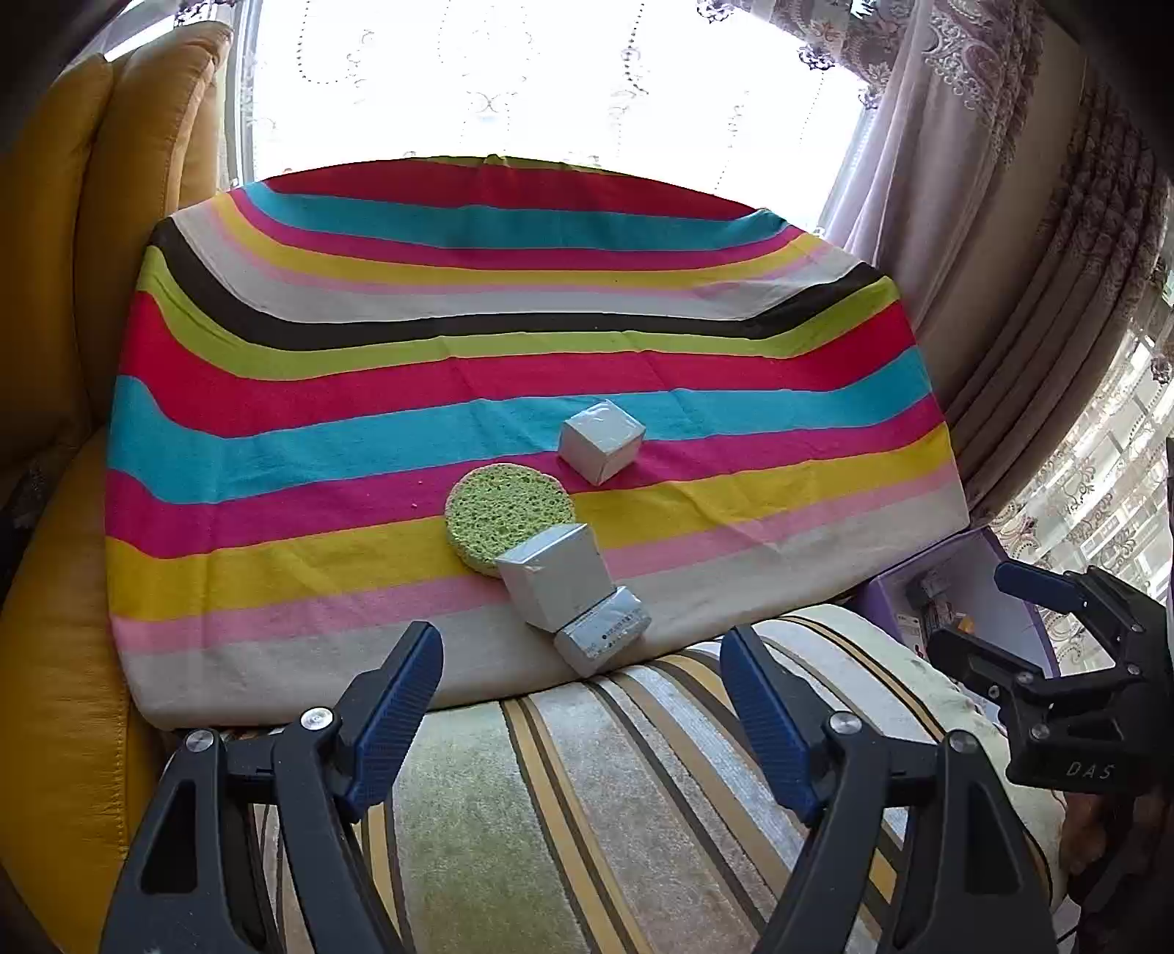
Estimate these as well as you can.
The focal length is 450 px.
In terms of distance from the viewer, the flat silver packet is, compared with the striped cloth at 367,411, closer.
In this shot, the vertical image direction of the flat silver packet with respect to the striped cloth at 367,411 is down.
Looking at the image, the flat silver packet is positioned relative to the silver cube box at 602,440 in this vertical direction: down.
